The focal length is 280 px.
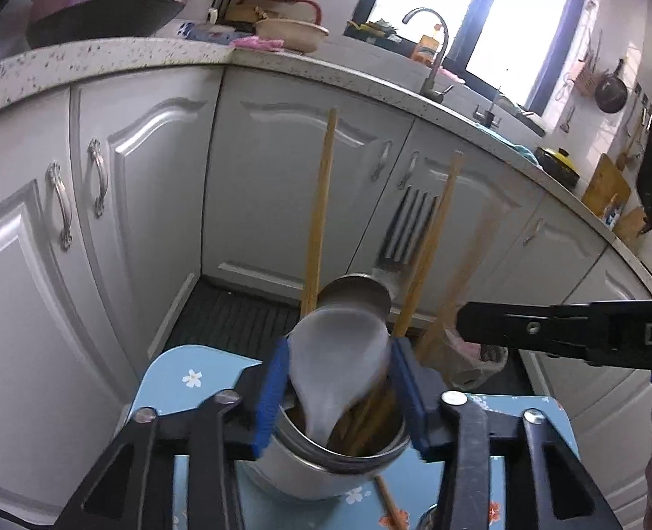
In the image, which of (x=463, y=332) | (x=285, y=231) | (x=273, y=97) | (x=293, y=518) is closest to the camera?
(x=463, y=332)

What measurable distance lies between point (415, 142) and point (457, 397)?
649 mm

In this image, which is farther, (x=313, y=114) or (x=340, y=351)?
(x=313, y=114)

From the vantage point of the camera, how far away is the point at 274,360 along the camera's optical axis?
3.95 inches

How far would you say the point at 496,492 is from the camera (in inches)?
7.46

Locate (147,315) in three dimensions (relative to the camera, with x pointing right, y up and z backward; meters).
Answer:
(-0.401, -0.108, -0.543)

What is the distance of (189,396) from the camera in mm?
208

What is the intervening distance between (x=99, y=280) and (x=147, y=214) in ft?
0.539

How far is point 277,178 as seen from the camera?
689 millimetres

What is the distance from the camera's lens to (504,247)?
0.763 metres

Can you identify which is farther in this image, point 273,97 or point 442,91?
point 442,91

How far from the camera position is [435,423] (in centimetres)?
7.0

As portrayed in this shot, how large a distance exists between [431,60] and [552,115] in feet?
2.359

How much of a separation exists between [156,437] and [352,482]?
97 millimetres

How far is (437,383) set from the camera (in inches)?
3.38

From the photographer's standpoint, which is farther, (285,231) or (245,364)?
(285,231)

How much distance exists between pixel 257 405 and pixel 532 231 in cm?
93.2

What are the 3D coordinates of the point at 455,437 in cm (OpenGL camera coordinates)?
(3.4, -4.6, -6.0)

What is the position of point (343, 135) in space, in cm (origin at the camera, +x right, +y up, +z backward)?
(3.8, 29.9, -61.2)

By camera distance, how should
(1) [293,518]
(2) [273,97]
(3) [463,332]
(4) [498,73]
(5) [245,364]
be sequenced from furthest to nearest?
(4) [498,73], (2) [273,97], (5) [245,364], (1) [293,518], (3) [463,332]

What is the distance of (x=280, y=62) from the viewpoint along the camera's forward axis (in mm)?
488

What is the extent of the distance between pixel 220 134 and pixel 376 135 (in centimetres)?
37.4

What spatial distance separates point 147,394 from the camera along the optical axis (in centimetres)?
19.3
